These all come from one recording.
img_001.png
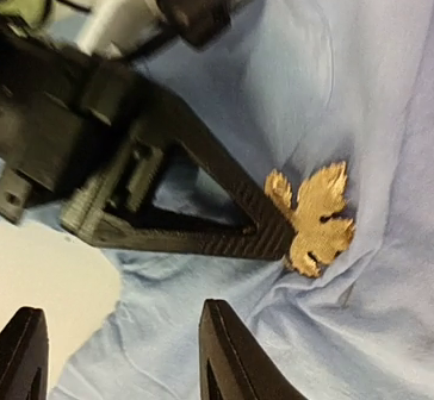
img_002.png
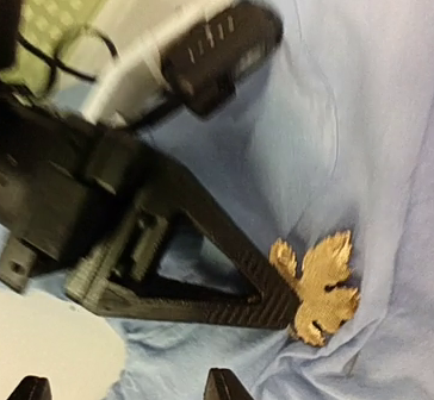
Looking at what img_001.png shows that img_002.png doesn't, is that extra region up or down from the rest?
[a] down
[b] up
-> [a]
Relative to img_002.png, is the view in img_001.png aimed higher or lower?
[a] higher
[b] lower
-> [b]
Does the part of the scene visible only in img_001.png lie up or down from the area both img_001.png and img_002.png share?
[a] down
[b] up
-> [a]
